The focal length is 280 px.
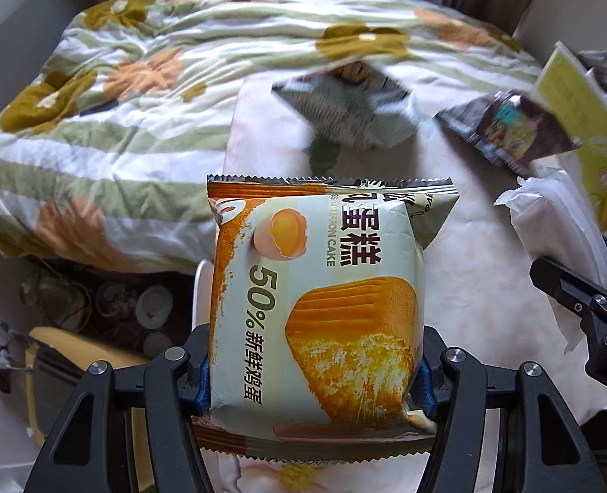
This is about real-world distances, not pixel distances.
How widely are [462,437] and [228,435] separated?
0.067 meters

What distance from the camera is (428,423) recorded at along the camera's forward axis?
0.062 m

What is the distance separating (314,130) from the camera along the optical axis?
0.246 metres

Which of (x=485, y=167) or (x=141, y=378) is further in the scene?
(x=485, y=167)

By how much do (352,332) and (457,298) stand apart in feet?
0.528

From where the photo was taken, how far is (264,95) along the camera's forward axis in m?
0.267

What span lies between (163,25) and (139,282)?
0.891m

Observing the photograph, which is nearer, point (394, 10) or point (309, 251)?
point (309, 251)

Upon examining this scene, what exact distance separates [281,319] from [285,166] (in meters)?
0.179

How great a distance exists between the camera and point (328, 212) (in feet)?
0.271

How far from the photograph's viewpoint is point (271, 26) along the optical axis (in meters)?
0.608

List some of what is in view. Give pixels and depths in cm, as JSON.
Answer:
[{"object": "crumpled floral quilt", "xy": [135, 102], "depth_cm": 53.6}, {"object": "chiffon cake packet", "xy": [317, 310], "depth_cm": 7.3}]

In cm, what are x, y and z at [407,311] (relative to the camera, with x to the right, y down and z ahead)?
(2.9, 1.8, 7.3)

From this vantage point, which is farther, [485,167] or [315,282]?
[485,167]

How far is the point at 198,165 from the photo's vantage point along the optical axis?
48.2 centimetres

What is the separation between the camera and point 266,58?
57.3cm

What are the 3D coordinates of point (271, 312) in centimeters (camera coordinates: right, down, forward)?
(-0.9, 1.8, 7.4)

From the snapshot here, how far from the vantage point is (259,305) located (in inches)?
2.96
